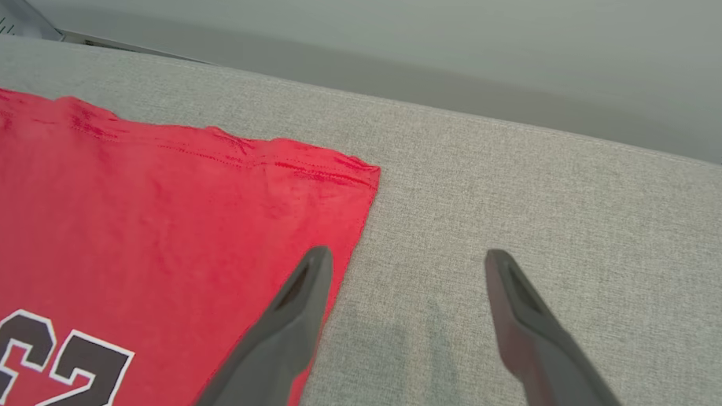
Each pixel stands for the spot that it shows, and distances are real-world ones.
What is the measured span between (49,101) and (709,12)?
1.736 feet

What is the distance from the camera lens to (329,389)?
21.4 cm

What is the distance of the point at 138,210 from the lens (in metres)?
0.266

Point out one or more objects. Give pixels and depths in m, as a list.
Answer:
- garment [86, 200]: 0.272 m
- desk [598, 256]: 0.235 m

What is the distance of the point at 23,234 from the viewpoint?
265 millimetres

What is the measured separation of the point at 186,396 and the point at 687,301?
0.306m

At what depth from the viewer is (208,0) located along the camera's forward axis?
19.49 inches

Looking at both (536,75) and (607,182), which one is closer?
(607,182)

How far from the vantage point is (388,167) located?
0.273 meters

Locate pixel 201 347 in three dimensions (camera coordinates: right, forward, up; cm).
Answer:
(-9.2, 22.8, -8.4)

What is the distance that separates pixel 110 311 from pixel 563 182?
0.304m

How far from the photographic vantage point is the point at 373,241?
248mm

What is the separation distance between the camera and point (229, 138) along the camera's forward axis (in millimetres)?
286

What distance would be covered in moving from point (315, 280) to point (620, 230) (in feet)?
0.774

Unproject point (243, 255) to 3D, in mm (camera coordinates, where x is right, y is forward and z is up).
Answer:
(-73, 249, -33)

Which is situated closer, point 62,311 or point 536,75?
point 62,311

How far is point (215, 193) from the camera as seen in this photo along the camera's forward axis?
26.8cm
